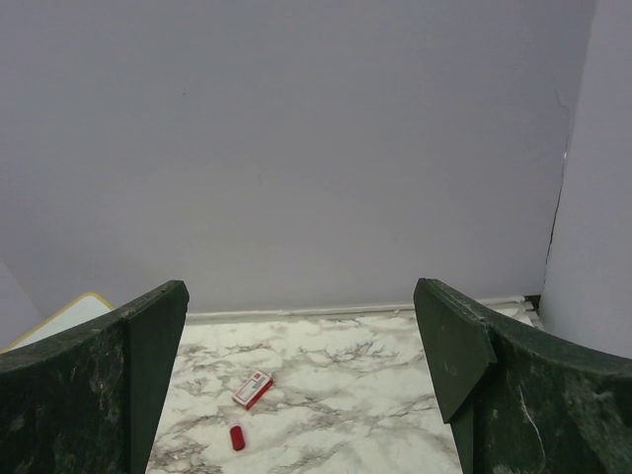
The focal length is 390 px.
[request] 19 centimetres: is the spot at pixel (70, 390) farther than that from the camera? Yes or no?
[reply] No.
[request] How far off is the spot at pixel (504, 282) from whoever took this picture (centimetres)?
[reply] 81.2
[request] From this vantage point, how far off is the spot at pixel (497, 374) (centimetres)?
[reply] 8.5
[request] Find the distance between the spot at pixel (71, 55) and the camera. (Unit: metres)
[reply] 0.627
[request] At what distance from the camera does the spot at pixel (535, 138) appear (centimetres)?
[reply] 64.2
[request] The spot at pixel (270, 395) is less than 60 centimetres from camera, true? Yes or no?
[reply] No.
